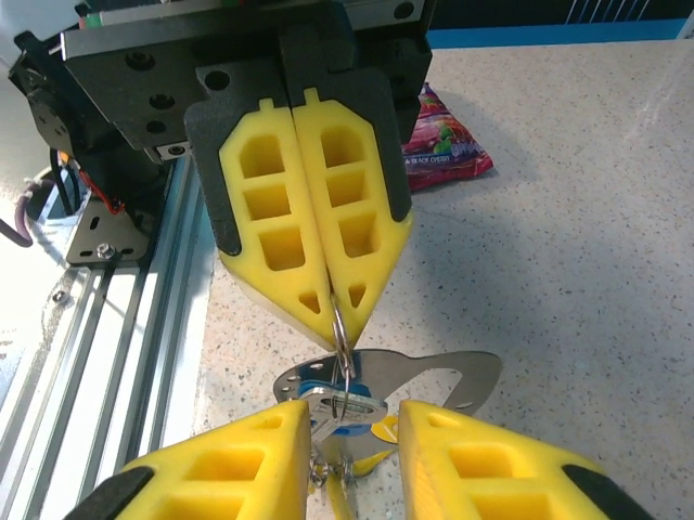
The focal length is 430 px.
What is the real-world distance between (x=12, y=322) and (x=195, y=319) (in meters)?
0.144

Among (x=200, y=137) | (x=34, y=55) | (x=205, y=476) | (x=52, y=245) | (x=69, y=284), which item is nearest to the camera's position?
(x=205, y=476)

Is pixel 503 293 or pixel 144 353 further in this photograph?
pixel 503 293

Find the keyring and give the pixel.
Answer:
[342, 341]

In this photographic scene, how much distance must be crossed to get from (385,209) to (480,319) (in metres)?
0.250

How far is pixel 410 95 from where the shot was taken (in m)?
0.152

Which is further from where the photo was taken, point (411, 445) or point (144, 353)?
point (144, 353)

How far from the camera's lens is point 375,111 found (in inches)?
4.27

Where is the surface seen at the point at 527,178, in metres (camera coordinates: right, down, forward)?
(0.180, -0.087, 0.425)

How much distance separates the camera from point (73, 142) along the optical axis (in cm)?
31.8

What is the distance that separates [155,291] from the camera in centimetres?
34.9

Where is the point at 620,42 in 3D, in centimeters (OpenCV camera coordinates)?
(37.8, -30.8, 58.3)

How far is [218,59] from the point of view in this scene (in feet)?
0.365

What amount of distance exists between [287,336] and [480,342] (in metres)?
0.147

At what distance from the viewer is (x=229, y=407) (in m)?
0.293

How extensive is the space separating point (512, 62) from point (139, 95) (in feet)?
1.844

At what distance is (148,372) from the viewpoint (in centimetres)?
31.0

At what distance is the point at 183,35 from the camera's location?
0.105m
